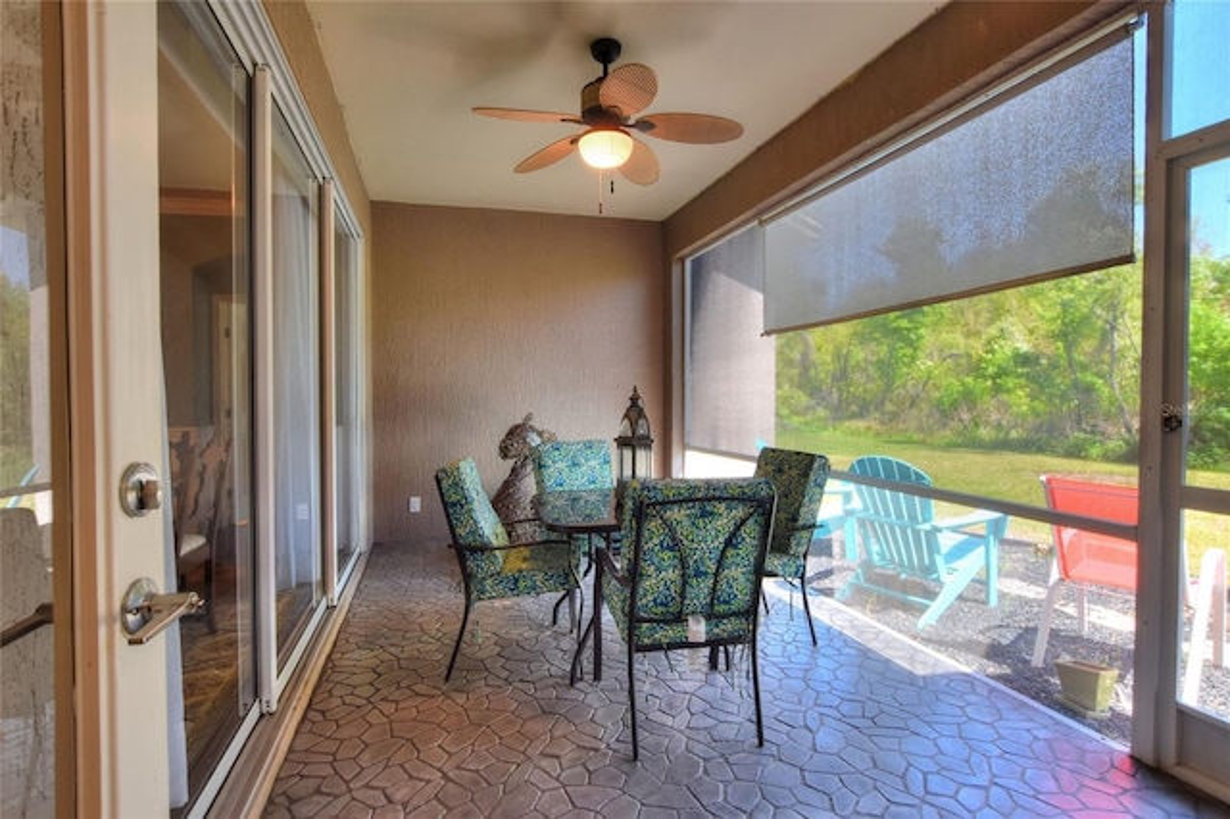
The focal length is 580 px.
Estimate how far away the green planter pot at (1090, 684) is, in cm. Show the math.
Edge pixels: (1057, 675), (1118, 675)
Real span ≈ 23.5 cm
Span in the image = 1118 − 1057 = 61 px
Depth = focal length × real span / span in the image = 580 × 23.5 / 61 = 223.4 cm
